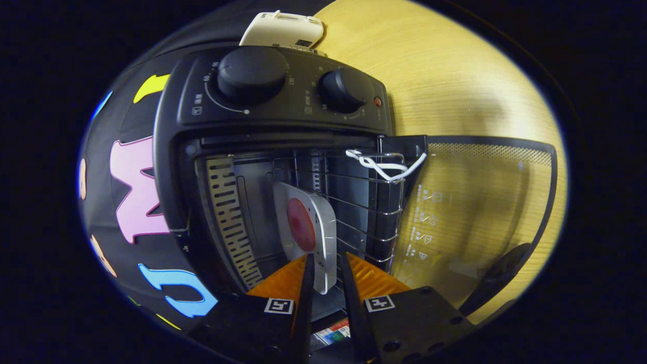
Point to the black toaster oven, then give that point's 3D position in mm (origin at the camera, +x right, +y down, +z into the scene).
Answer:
(260, 107), at (-33, -45, 75)

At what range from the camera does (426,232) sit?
142mm

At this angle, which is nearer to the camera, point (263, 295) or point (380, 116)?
point (263, 295)

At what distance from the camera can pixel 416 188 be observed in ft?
0.481

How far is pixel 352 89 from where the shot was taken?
3.59 inches

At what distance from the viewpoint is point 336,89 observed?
3.52 inches

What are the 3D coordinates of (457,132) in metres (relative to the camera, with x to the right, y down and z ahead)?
(0.117, -0.052, 0.107)

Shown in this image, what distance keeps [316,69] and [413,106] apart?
107 millimetres

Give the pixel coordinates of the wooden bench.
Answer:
(455, 73)

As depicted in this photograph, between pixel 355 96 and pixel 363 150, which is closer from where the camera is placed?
pixel 355 96

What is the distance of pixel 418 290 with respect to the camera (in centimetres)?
5.7

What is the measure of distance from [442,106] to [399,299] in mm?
173

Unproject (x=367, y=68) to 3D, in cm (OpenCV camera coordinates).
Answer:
(5.6, -17.2, 16.5)

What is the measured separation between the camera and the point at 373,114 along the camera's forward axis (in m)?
0.124

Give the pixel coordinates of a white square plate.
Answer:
[308,228]

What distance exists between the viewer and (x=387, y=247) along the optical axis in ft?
0.461

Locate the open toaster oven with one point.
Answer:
(280, 151)

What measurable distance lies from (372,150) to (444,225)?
4.27 inches

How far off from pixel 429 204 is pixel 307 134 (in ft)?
0.430

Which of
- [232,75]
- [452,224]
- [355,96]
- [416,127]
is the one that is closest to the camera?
[232,75]

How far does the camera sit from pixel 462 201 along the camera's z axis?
0.111 m
